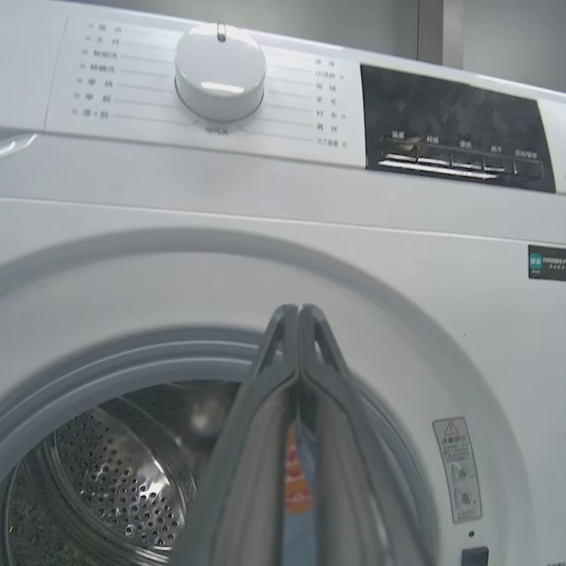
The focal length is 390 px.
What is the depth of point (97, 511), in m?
0.53
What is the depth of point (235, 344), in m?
0.25
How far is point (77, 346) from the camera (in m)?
0.23
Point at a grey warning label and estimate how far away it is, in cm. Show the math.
Location: (449, 427)
Endpoints: (448, 419), (470, 520)
Size in the image = √((470 - 448)² + (520 - 419)²) = 103 px
Actual size ≈ 8.0 cm
Distance = focal length · actual size / size in the image = 390 · 8.0 / 103 = 30.3 cm
